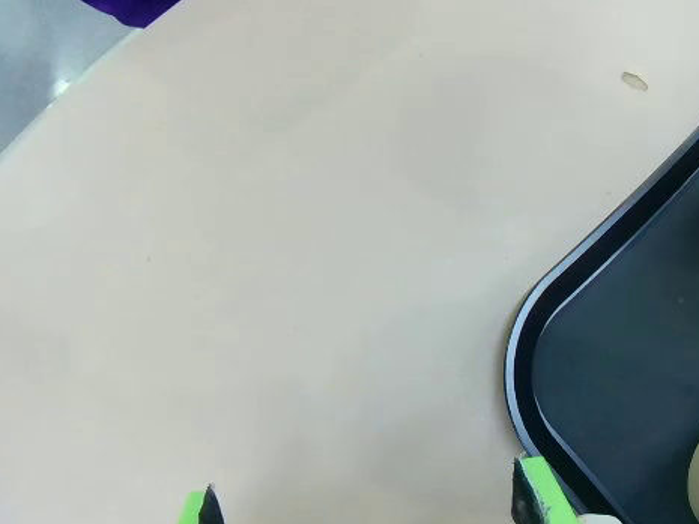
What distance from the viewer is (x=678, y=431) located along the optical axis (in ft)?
0.702

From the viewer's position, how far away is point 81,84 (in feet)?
1.028

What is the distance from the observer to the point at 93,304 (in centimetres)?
27.5

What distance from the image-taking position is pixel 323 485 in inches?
9.33

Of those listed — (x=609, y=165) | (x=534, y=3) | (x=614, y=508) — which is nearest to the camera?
(x=614, y=508)

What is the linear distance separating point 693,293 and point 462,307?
0.116 meters

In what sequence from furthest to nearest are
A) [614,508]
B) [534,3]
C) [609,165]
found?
[534,3], [609,165], [614,508]

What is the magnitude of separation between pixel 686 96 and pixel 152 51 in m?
0.315

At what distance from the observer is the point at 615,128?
25.2 centimetres

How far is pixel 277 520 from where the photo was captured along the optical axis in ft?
0.775

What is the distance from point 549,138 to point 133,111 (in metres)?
0.235

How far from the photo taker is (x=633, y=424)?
0.219 meters

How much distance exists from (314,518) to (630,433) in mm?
152

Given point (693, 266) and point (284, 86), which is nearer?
point (693, 266)

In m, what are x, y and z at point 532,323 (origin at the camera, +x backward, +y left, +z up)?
(-0.231, -0.081, -0.027)

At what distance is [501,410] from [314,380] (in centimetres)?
8.7

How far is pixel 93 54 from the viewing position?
4.572 feet

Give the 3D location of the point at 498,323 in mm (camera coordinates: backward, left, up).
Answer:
(-241, -68, -28)

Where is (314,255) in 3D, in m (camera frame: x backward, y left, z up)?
(-0.262, 0.017, 0.003)

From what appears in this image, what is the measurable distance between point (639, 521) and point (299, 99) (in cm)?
27.3

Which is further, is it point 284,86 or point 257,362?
point 284,86

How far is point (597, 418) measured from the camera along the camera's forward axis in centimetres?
22.2

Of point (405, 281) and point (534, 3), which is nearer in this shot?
point (405, 281)
